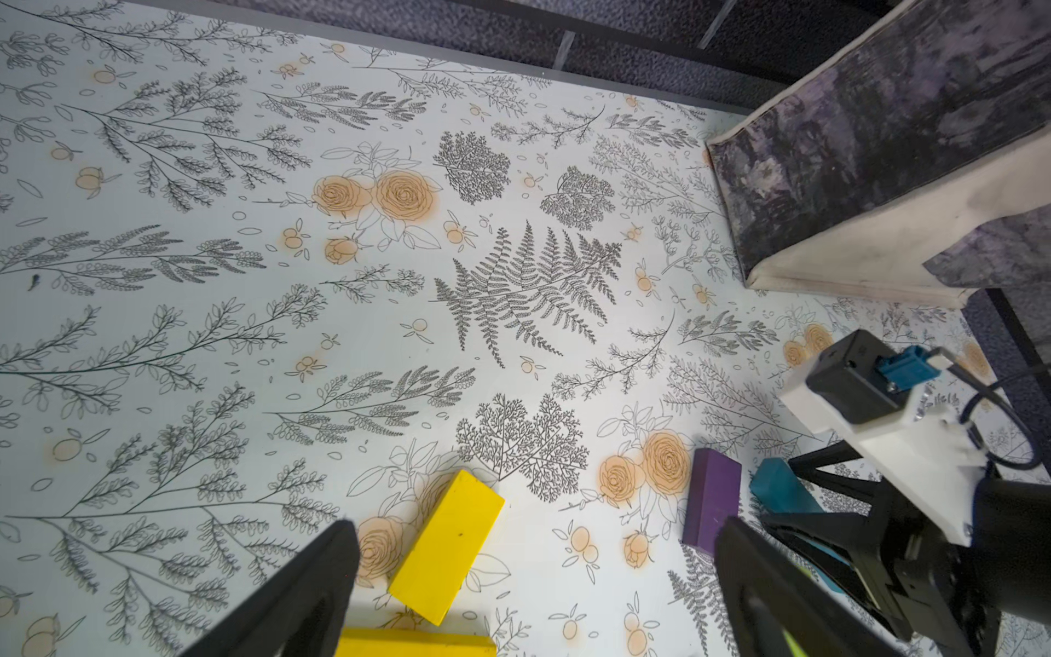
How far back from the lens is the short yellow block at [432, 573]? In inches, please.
7.1
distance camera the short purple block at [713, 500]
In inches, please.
9.6
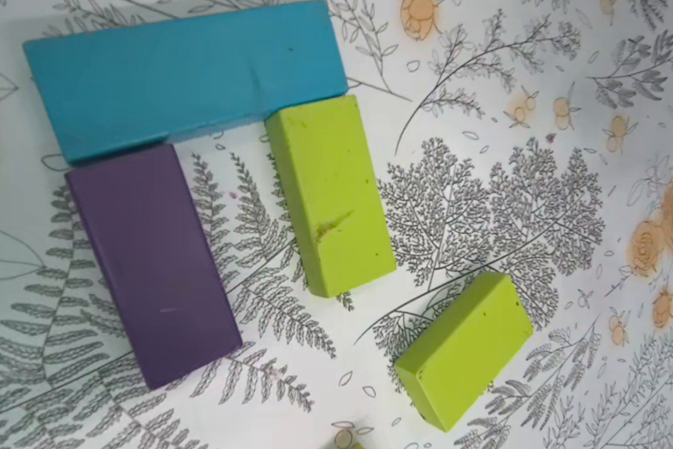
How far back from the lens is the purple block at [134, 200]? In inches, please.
4.7
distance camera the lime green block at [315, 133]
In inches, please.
5.6
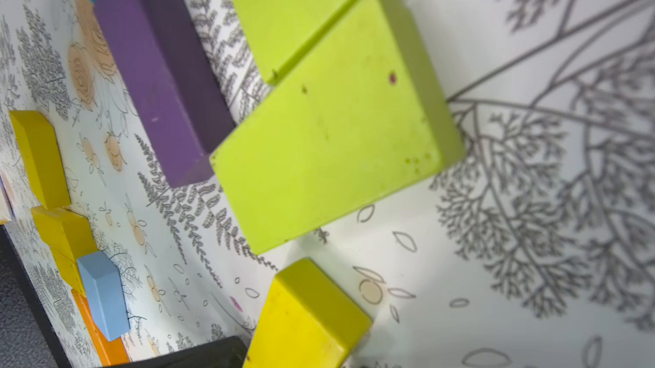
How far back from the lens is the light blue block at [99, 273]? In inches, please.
8.0
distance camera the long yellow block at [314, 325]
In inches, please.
3.2
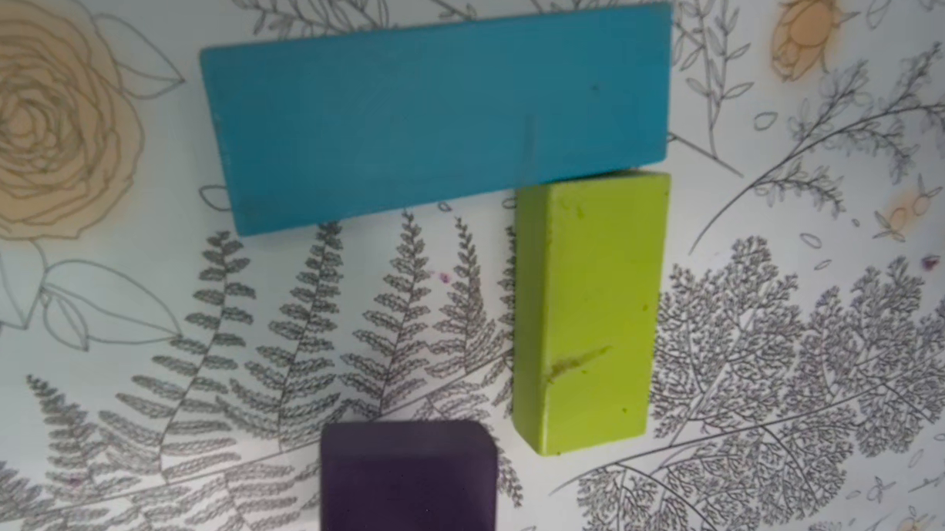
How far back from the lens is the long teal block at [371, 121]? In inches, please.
3.6
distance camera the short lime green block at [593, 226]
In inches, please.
4.3
